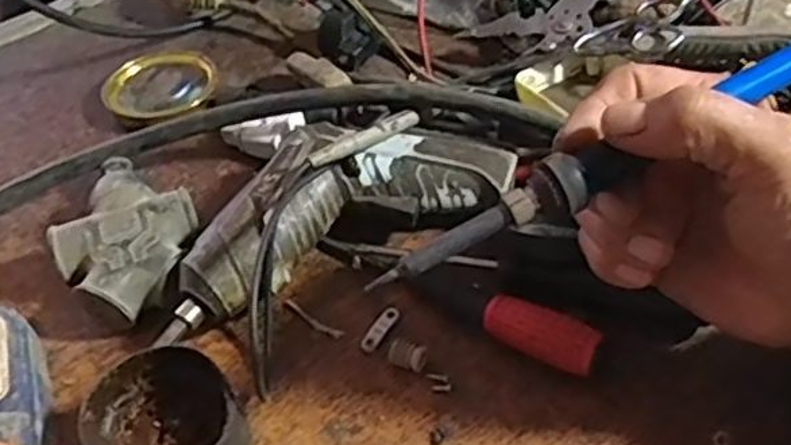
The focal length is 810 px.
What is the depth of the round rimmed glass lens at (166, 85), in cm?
50.5
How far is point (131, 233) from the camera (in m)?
0.398
